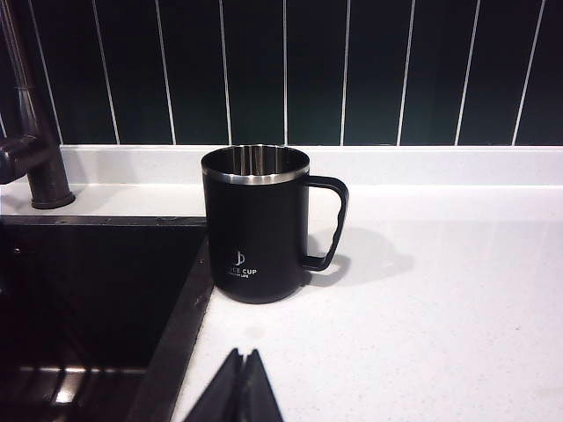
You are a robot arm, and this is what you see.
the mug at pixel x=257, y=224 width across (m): 0.108
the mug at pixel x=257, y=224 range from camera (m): 0.292
